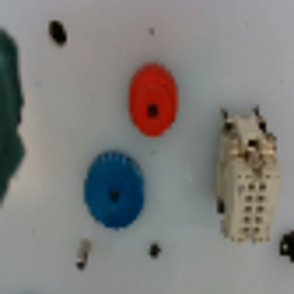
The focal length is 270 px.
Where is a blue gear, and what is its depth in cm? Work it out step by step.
Pixel: (110, 187)
Opposite edges: (85, 189), (141, 189)
Size in pixels = 141 − 85 = 56 px
True size ≈ 5.7 cm
Depth = focal length × true size / size in pixels = 270 × 5.7 / 56 = 27.5 cm
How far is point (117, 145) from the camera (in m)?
0.262
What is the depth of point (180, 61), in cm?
23.1
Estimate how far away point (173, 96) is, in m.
0.226
